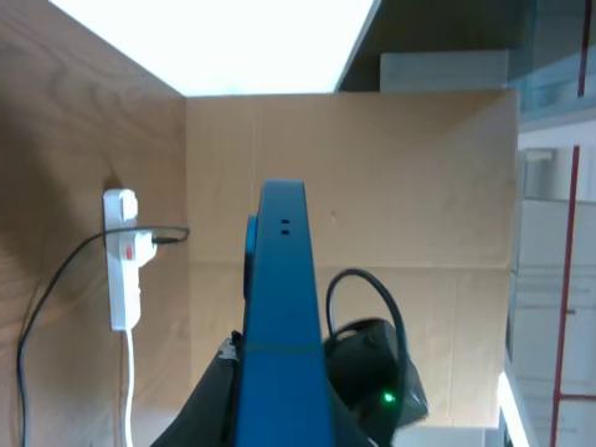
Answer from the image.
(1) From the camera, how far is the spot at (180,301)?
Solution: Depth: 92.2 cm.
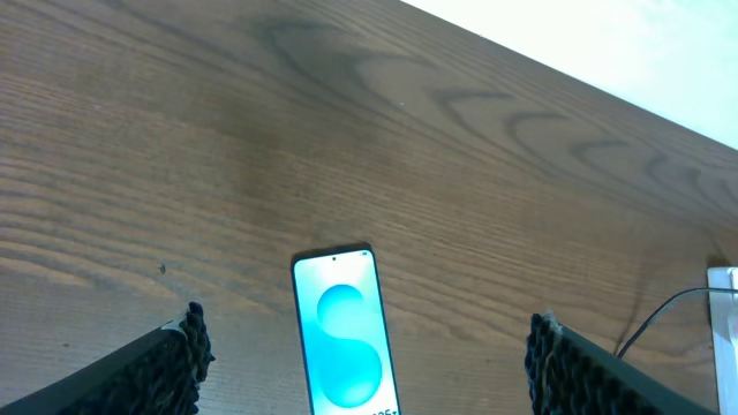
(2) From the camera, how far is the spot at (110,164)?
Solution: Depth: 28.8 cm.
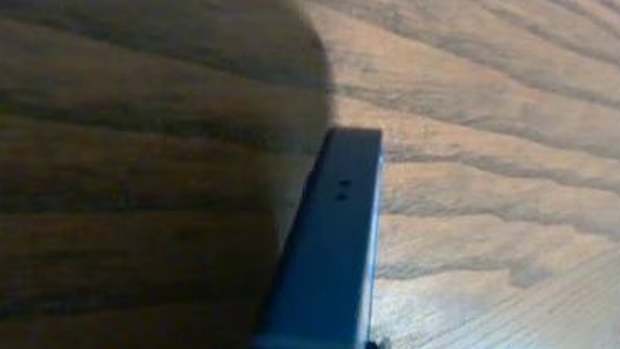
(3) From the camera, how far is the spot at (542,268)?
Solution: Depth: 17.7 cm.
